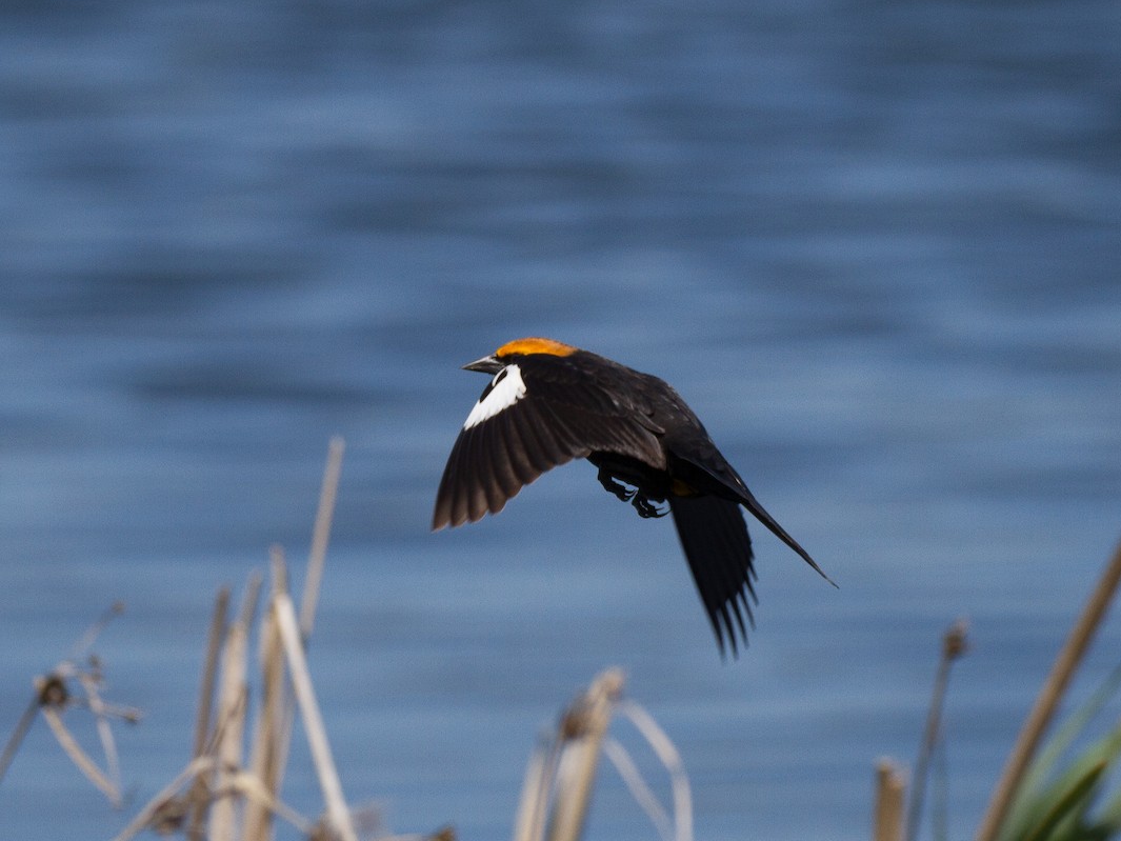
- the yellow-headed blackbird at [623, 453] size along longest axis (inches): 10
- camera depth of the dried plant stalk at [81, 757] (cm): 133
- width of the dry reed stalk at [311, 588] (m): 0.01
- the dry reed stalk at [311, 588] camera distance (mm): 1432
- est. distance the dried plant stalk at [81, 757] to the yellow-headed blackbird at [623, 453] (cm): 38
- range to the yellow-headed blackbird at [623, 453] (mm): 1523
